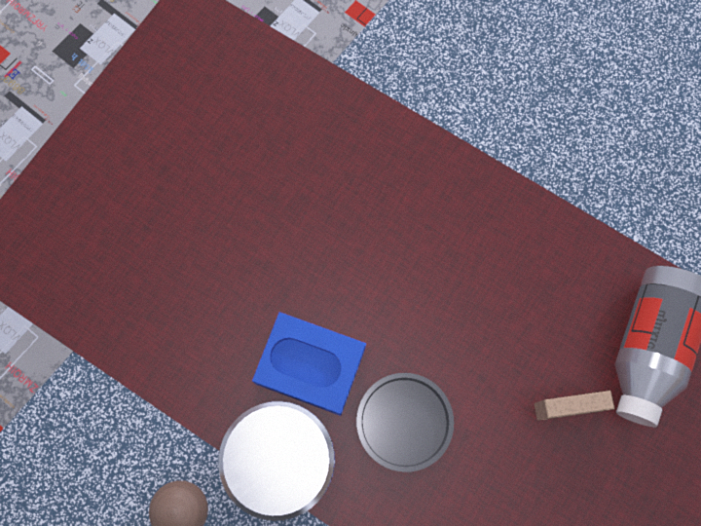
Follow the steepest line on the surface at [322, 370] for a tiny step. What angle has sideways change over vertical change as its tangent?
90 deg

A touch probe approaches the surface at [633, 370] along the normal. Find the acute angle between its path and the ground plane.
34 deg

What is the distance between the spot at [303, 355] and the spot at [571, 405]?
206 millimeters

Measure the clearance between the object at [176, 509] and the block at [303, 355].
86 millimeters

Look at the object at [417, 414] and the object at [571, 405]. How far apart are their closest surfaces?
66 millimeters

